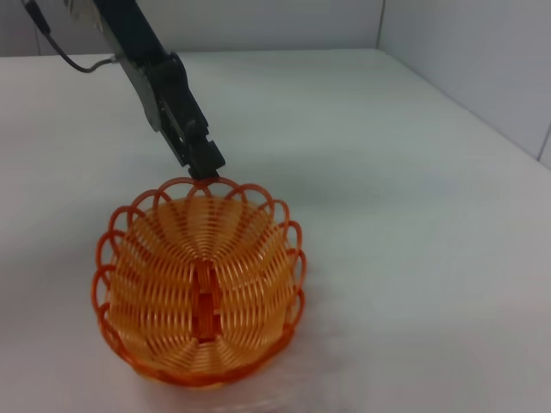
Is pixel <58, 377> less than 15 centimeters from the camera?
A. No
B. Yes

A.

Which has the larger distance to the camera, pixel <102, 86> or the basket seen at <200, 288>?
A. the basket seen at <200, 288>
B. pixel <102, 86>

B.

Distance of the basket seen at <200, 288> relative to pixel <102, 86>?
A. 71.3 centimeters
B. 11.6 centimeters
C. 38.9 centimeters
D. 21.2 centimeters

C.

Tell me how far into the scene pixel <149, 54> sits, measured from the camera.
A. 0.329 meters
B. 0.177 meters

A.

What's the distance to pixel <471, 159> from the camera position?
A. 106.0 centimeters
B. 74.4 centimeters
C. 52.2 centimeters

C.

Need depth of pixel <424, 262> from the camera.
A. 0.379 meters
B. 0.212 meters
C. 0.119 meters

A.

